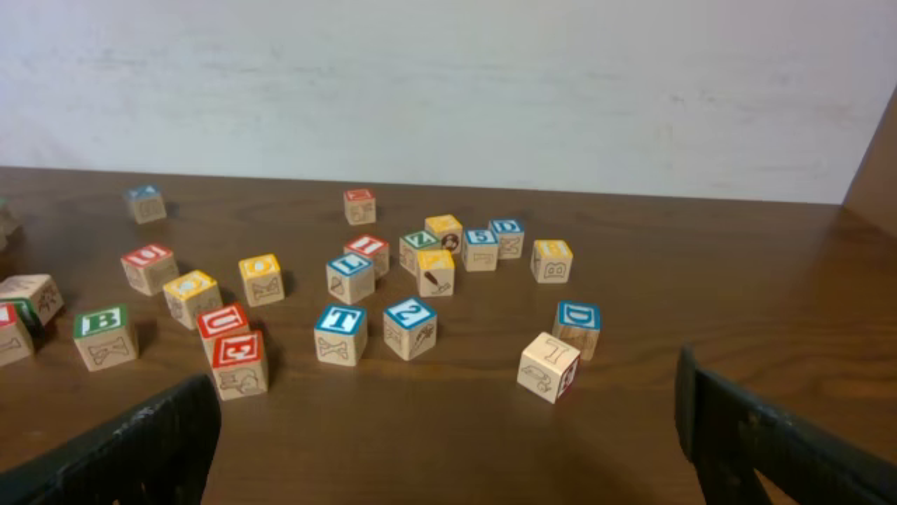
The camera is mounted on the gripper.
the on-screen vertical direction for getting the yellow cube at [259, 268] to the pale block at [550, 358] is down
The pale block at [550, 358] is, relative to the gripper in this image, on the right.
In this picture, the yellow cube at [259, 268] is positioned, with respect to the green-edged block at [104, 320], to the right.
